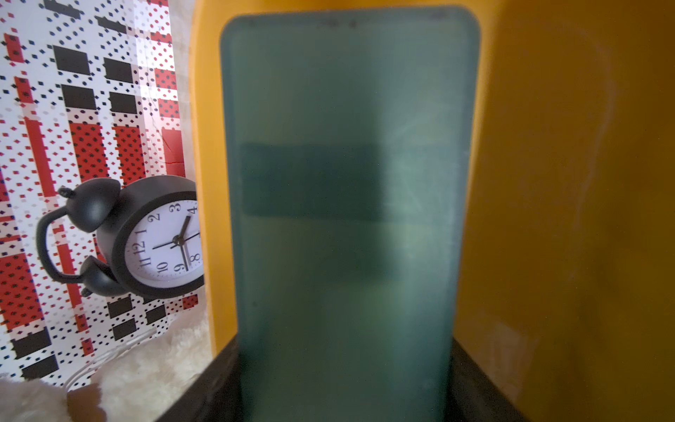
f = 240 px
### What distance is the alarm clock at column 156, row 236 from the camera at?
7.0 inches

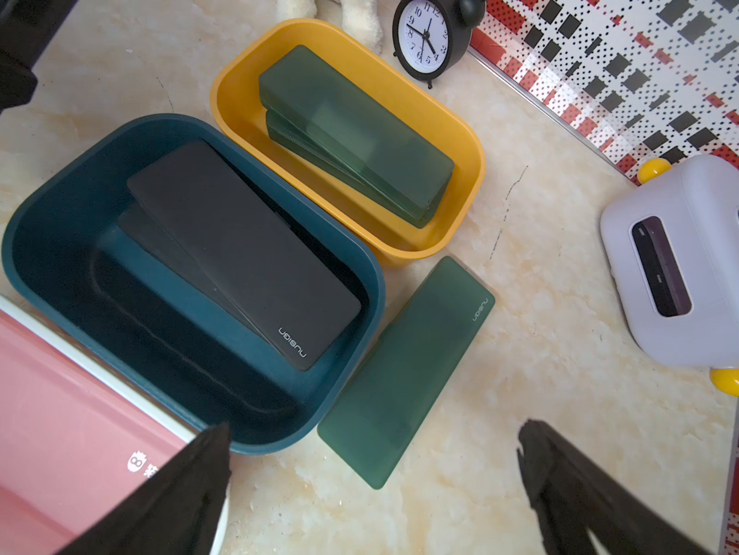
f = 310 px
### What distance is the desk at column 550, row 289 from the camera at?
14.4 inches

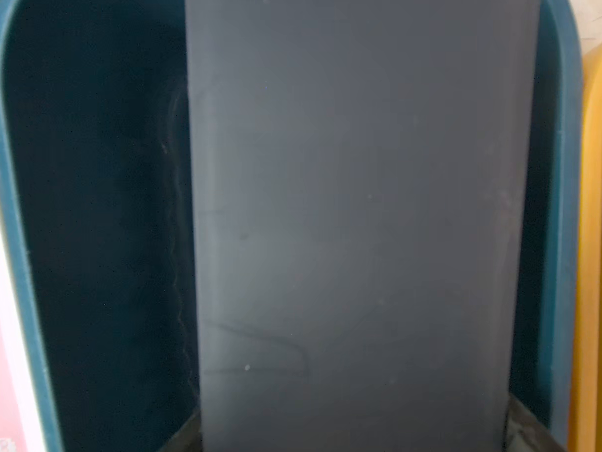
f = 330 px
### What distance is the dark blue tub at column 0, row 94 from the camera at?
3.9 inches

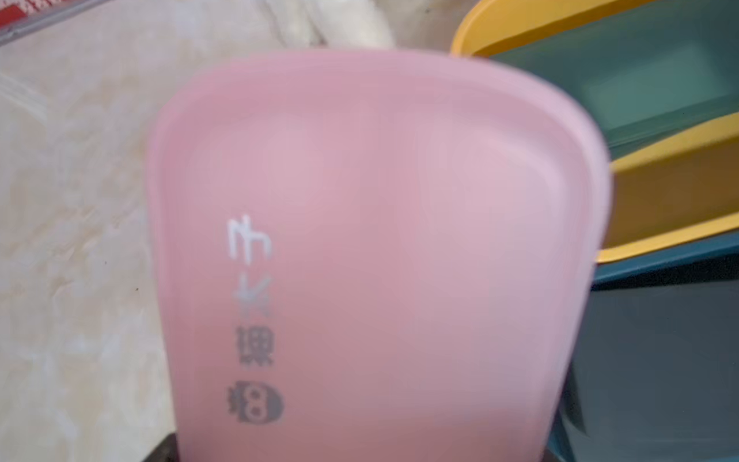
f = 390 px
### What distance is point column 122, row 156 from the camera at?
13.3 inches

